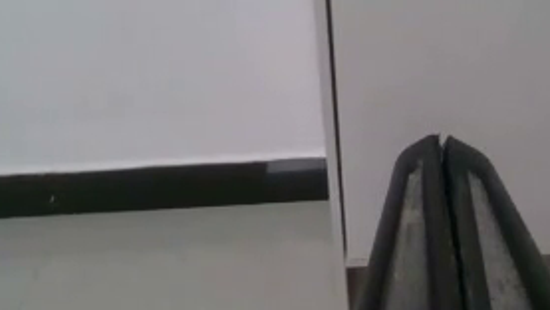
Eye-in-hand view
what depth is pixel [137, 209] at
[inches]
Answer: Its depth is about 30.4 in.
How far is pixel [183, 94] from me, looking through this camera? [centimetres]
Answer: Close to 70.4 cm.
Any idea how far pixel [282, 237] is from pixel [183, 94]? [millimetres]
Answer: roughly 187 mm
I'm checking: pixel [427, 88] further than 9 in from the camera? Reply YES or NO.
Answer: YES
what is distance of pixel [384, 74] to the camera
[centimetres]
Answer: Estimated at 43.7 cm.
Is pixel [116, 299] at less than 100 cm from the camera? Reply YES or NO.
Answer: YES
